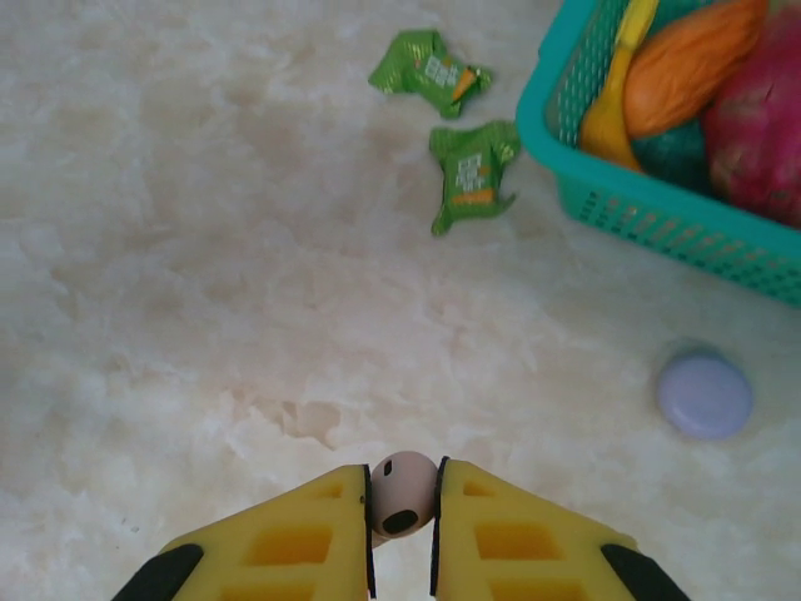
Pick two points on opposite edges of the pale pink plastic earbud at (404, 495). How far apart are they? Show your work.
Real span ≈ 1.4 cm
Edges: (403, 451), (405, 535)
Apparent span = √((405 - 403)² + (535 - 451)²) = 84 px
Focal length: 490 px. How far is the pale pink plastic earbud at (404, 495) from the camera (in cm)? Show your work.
Distance = focal length · real span / apparent span = 490 · 1.4 / 84 = 8.2 cm
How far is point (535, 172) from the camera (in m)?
0.352
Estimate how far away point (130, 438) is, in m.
0.325
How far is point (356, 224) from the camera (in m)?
0.356
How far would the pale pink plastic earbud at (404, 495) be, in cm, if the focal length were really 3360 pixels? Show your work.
Distance = focal length · real span / apparent span = 3360 · 1.4 / 84 = 56.0 cm
